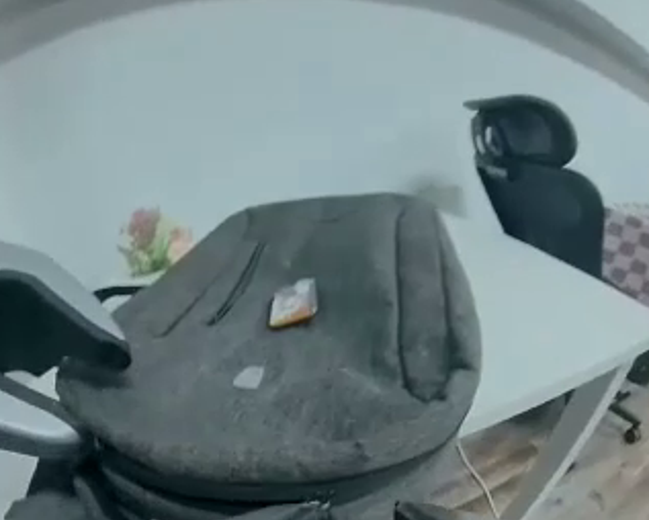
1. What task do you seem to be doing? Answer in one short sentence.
I seem to be handling a small packet that is lying on a backpack.
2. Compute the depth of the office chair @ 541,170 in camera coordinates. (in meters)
Depth: 0.569 meters.
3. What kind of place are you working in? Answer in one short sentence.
I'm in a room with pale walls, a white table and a wood-look floor.
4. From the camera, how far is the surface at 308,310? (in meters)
0.263 meters from the camera.
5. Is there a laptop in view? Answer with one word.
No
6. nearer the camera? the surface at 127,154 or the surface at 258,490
That's the surface at 258,490.
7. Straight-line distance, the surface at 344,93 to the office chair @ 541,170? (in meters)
The distance is about 0.528 meters.
